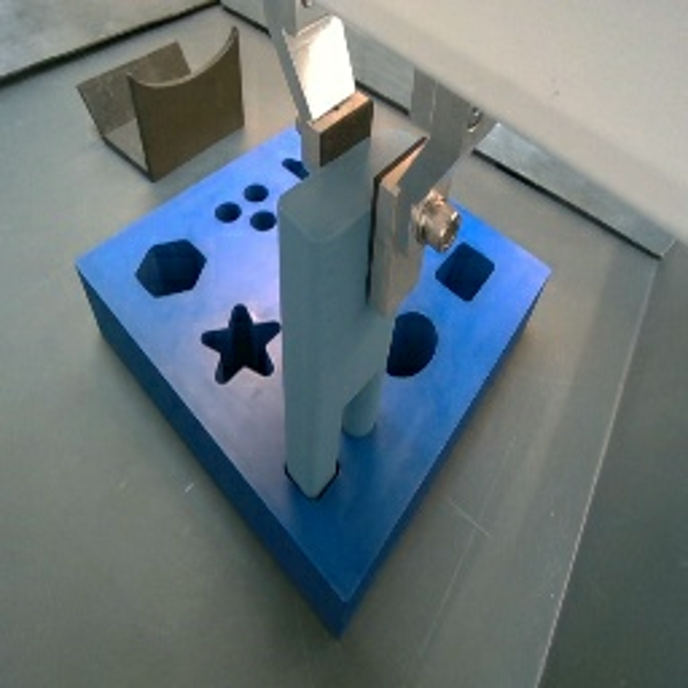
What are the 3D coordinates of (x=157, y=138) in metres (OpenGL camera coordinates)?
(-0.161, 0.141, -0.377)

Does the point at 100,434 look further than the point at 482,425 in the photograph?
No

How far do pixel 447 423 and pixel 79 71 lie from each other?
52.8cm

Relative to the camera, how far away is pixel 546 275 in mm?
295

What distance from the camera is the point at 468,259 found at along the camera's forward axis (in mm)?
309

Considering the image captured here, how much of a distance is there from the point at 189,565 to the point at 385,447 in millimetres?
117

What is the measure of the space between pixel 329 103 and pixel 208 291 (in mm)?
157

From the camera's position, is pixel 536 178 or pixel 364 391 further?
pixel 536 178

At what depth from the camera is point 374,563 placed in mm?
192

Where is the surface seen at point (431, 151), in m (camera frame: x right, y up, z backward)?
(0.023, 0.035, -0.101)

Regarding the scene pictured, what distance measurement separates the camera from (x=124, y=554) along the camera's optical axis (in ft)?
0.744

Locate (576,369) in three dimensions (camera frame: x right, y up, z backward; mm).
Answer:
(185, -13, -321)

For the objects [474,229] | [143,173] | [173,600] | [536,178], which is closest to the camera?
[173,600]

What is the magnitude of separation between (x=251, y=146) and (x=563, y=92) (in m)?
0.419

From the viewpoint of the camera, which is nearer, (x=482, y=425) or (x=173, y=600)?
(x=173, y=600)

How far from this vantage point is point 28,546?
22.5 cm

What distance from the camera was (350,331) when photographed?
149mm

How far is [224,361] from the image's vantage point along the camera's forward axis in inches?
10.19

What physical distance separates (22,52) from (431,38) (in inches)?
22.67

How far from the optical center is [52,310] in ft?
1.008

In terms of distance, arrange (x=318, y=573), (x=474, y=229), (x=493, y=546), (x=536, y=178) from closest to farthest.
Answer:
(x=318, y=573)
(x=493, y=546)
(x=474, y=229)
(x=536, y=178)

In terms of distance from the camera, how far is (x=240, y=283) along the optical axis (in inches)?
10.48

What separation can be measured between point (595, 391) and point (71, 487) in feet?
1.171
